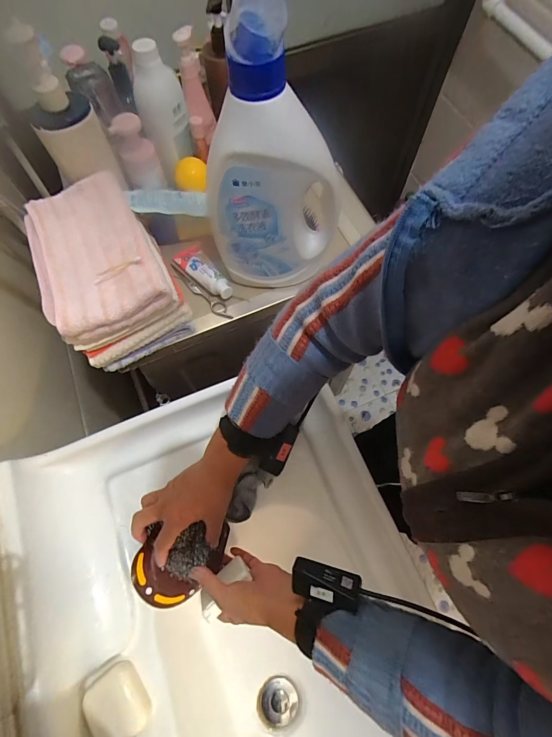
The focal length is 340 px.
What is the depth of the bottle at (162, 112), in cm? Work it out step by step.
Edge pixels: (136, 39), (173, 186)
Real span ≈ 25.3 cm
Apparent span = √((173 − 136)² + (186 − 39)²) = 152 px
Distance = focal length × real span ÷ apparent span = 340 × 25.3 ÷ 152 = 56.6 cm
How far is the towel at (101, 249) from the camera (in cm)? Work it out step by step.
Edge pixels: (61, 191), (123, 335)
Real span ≈ 22.4 cm
Apparent span = √((123 − 61)² + (335 − 191)²) = 157 px
Distance = focal length × real span ÷ apparent span = 340 × 22.4 ÷ 157 = 48.5 cm
